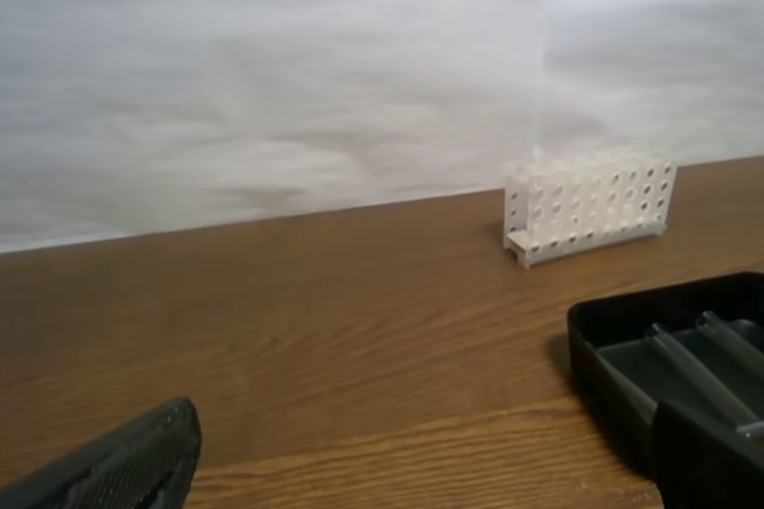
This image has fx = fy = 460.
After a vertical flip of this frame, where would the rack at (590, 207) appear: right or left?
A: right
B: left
A
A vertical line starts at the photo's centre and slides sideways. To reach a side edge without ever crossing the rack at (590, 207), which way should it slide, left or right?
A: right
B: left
B
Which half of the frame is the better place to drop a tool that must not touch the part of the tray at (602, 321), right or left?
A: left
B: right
A
